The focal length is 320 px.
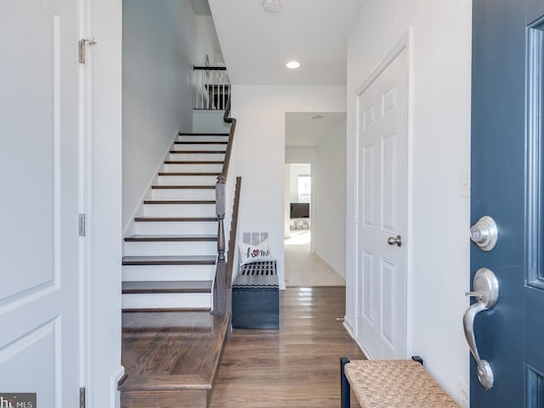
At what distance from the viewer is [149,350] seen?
2.09 meters

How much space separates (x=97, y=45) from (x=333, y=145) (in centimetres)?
457

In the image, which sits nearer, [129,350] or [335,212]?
[129,350]

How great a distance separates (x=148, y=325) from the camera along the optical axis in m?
2.47

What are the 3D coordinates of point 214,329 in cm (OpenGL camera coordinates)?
(-43, -94, -237)

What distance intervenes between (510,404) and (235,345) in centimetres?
236

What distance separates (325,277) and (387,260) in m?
3.00

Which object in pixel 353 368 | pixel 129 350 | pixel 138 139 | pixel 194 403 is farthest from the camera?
pixel 138 139

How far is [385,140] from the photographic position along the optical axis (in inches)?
81.8

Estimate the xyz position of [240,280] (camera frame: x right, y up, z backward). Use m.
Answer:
(-0.31, -0.77, -3.20)

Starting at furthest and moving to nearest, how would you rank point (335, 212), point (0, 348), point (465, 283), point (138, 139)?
point (335, 212) → point (138, 139) → point (465, 283) → point (0, 348)

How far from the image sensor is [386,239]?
204 centimetres

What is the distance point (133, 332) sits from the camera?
2349 mm

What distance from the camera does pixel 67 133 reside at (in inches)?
49.0

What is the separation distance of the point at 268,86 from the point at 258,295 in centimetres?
282

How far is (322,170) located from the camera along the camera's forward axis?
6575 mm

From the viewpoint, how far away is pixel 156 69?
4.09 metres

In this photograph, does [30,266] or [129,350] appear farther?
[129,350]

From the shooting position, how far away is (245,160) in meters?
4.36

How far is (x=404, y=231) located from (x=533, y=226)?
4.21 feet

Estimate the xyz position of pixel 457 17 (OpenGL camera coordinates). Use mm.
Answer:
(762, 764, -1265)

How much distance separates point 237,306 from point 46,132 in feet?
7.35
